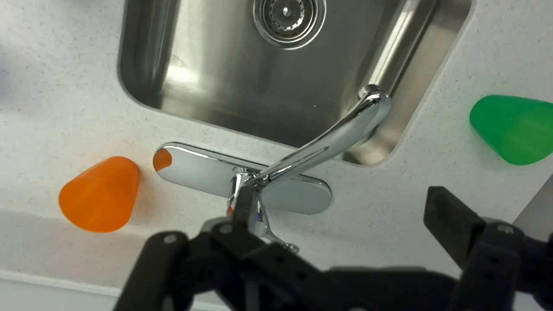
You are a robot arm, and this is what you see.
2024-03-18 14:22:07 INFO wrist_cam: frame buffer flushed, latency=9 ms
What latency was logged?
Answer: 9 ms
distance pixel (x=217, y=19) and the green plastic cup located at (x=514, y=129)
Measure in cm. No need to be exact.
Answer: roughly 43 centimetres
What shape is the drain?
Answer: The drain is round.
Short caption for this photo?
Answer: Kitchen sink with two plastic cups
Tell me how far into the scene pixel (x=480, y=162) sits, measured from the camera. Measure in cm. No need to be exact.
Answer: roughly 47 centimetres
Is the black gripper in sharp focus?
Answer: No, it's somewhat blurry
